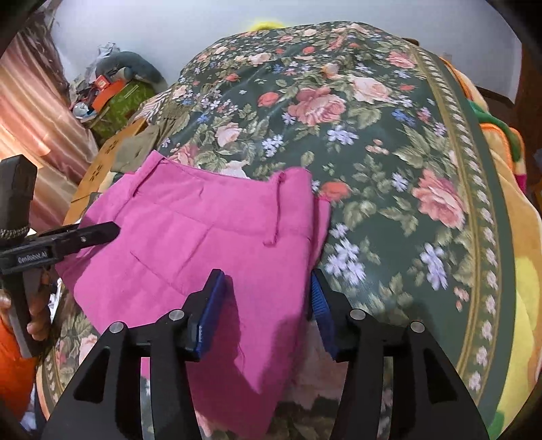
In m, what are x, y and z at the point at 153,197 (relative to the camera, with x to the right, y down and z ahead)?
(-0.108, -0.026, 0.183)

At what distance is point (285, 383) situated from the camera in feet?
0.291

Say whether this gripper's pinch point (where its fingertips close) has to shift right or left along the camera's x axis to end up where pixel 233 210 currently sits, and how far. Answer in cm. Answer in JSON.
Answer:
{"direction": "left", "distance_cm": 2.4}

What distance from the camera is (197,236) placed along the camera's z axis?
14.9cm

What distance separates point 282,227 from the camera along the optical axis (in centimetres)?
13.4

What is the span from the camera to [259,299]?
0.372 feet

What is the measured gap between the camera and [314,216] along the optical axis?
0.139m

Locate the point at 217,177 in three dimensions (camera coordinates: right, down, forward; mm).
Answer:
(-42, -41, 179)

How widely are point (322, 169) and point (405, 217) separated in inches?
3.11

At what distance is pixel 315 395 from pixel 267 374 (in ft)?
0.096

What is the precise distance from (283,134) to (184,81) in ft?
1.728

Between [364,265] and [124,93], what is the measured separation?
1.729m

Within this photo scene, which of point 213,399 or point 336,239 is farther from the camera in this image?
point 336,239

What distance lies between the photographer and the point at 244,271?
126mm

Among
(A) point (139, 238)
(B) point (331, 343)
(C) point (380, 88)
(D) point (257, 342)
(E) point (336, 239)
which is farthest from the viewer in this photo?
(C) point (380, 88)

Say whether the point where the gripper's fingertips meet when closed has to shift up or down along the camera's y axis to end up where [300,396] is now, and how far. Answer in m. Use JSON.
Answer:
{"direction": "down", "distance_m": 0.055}

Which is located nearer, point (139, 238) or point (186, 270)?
point (186, 270)

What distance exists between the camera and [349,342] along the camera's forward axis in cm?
6.3

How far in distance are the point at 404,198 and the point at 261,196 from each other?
10.9 centimetres

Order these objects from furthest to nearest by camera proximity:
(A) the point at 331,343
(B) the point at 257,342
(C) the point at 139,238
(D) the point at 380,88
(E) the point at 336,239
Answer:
(D) the point at 380,88 > (C) the point at 139,238 > (E) the point at 336,239 > (B) the point at 257,342 > (A) the point at 331,343

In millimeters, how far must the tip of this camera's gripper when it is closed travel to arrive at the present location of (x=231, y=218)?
52

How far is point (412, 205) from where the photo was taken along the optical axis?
0.125 meters

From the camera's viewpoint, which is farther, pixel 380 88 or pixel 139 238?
pixel 380 88

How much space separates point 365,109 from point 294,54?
317mm

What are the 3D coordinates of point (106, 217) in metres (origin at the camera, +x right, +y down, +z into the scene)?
(-0.172, -0.007, 0.180)

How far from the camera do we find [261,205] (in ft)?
0.483

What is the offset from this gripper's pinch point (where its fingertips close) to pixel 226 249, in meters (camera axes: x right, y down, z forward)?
(-0.027, -0.020, 0.008)
